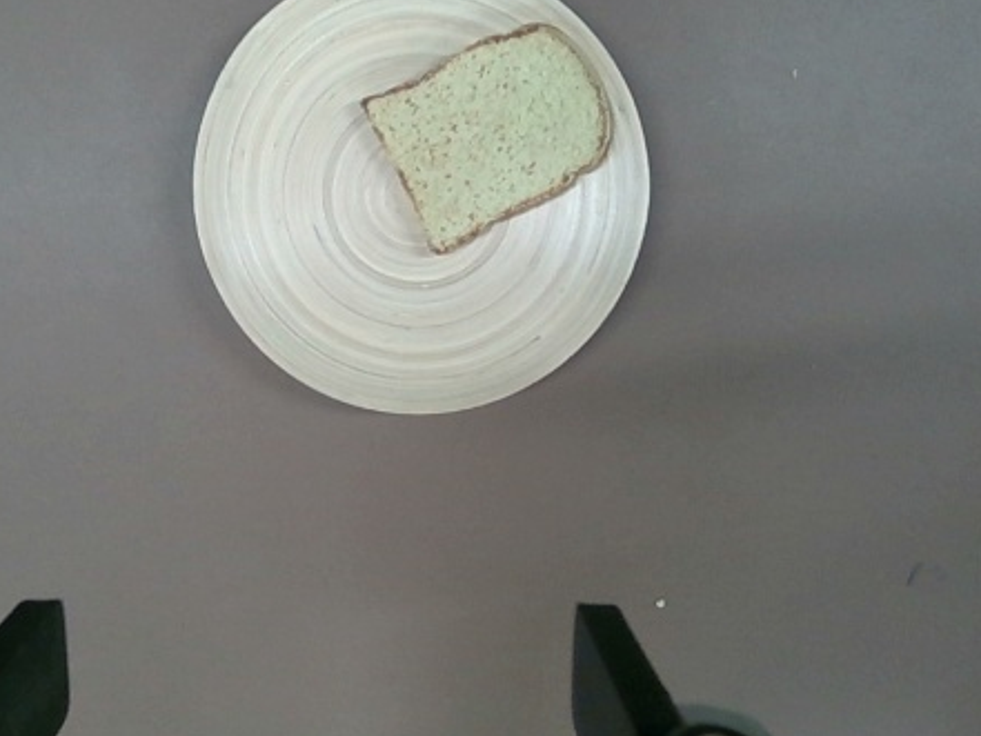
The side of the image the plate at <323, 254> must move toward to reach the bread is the right.
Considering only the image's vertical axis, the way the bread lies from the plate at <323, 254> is up.
